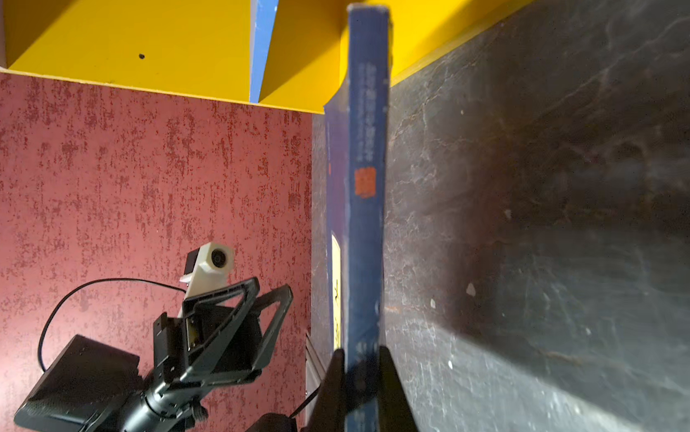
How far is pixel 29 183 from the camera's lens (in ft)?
1.787

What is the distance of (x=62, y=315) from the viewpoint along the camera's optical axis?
56.7 centimetres

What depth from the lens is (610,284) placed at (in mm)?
119

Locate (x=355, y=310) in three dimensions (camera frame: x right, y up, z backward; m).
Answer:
(0.003, -0.022, -0.070)

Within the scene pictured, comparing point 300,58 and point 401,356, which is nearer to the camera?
point 401,356

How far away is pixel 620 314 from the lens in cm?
11.5

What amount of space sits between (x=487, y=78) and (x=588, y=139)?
7.7 centimetres

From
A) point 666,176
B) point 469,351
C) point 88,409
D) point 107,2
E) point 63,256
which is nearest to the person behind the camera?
point 666,176

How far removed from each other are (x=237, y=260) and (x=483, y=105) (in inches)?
24.37

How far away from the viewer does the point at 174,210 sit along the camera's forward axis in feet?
2.048

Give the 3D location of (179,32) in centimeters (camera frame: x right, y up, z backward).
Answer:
(-21.2, 22.0, -35.9)

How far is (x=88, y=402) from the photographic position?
0.251 m

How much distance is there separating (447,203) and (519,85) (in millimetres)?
90

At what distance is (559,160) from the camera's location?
13.8 centimetres

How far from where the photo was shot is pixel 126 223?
596 millimetres

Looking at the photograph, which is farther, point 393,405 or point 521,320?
point 521,320

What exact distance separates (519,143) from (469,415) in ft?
0.582

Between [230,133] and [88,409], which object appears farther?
[230,133]

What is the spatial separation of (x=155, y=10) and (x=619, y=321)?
508 millimetres

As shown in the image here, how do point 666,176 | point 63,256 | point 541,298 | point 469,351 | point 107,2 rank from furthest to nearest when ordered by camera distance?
point 63,256, point 107,2, point 469,351, point 541,298, point 666,176

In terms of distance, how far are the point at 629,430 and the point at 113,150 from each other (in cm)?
78.5

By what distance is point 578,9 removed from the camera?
0.417 feet

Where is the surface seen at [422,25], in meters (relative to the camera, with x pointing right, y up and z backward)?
(0.066, 0.150, -0.227)
